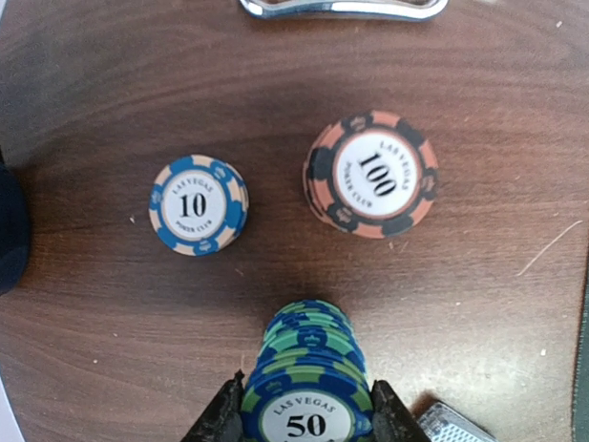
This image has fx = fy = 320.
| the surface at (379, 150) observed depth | 0.10 meters |
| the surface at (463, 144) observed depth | 0.13 meters |
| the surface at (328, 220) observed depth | 0.10 meters |
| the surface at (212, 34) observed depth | 0.14 meters |
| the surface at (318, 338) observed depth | 0.10 meters |
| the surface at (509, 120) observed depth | 0.13 meters |
